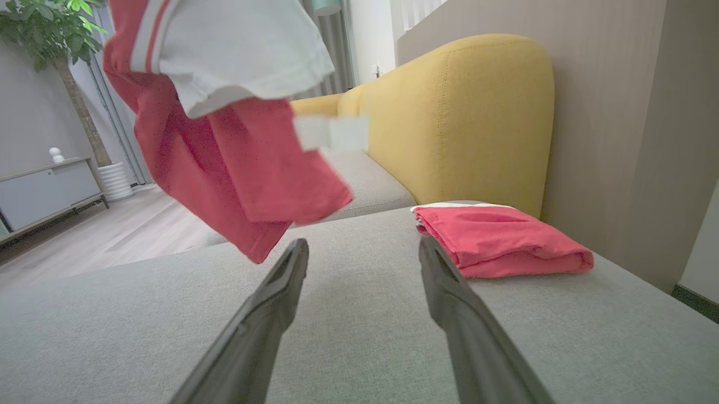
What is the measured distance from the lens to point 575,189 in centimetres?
64.1

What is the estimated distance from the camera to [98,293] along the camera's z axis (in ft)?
1.210

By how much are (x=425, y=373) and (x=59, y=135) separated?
12.306ft

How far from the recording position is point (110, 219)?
85.29 inches

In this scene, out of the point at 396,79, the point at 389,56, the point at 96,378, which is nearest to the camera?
the point at 96,378

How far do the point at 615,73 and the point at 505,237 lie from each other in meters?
0.490

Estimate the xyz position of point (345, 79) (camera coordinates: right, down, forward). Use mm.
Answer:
(-181, -1802, 3415)

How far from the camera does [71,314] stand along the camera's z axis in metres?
0.331

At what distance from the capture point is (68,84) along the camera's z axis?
2.423m

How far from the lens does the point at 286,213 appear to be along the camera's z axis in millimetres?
241

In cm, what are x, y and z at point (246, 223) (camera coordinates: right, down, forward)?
(-10.6, -0.1, 25.9)

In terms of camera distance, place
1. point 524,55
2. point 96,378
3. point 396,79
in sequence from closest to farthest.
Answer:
point 96,378
point 524,55
point 396,79

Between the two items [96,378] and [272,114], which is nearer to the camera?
[272,114]

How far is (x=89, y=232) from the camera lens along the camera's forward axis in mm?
1947

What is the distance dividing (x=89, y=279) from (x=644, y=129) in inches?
38.63

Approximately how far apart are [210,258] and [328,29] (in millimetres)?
3590

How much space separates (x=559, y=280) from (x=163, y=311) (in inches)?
17.24

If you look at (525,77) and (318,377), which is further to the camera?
(525,77)

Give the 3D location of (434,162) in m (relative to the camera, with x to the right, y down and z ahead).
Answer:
(0.178, -0.148, 0.660)

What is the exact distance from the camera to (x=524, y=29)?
688 millimetres

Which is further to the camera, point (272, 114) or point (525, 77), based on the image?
point (525, 77)

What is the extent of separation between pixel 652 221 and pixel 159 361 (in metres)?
0.878

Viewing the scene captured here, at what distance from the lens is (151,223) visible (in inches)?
75.73
